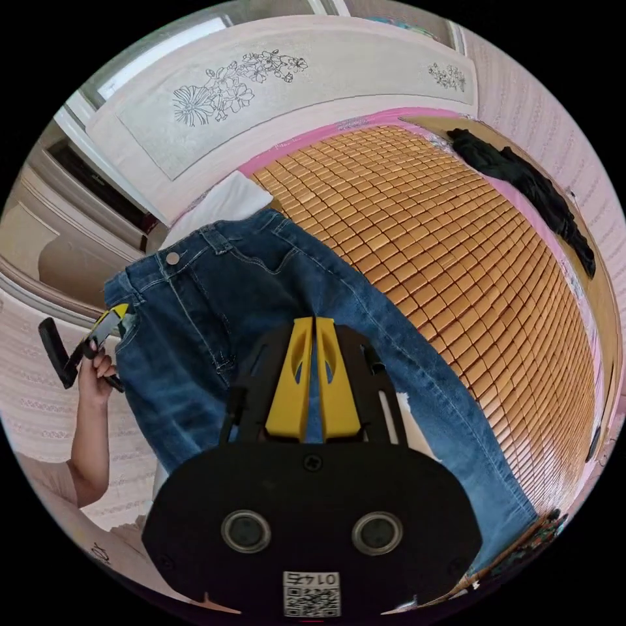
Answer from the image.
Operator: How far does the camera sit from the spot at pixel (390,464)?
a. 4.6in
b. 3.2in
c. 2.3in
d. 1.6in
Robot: d. 1.6in
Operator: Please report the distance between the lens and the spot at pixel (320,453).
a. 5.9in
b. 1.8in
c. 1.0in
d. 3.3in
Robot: b. 1.8in
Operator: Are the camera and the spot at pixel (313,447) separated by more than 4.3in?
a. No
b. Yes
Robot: a. No
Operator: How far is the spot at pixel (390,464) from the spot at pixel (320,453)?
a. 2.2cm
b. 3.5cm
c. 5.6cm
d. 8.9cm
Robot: a. 2.2cm
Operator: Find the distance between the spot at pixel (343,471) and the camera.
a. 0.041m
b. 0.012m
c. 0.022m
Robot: a. 0.041m
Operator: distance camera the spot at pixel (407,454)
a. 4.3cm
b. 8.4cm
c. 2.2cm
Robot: a. 4.3cm
